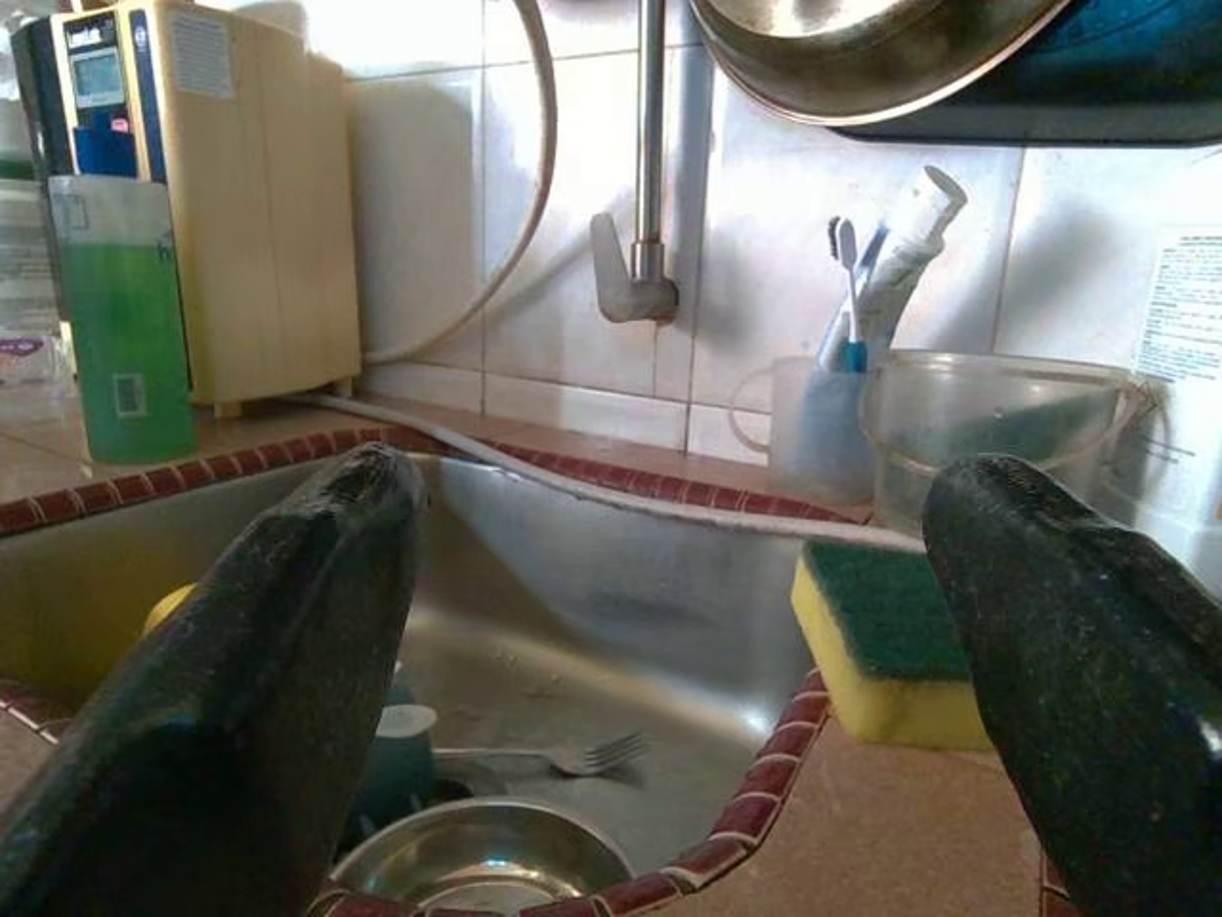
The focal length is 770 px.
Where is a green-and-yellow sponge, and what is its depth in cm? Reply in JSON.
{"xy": [871, 612], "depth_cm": 26.8}
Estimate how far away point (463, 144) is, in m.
0.61
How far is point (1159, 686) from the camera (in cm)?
6.1
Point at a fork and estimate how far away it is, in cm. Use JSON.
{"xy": [579, 763], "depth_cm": 46.0}
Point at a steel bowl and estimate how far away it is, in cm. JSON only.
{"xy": [503, 854], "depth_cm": 36.2}
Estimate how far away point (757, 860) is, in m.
0.19
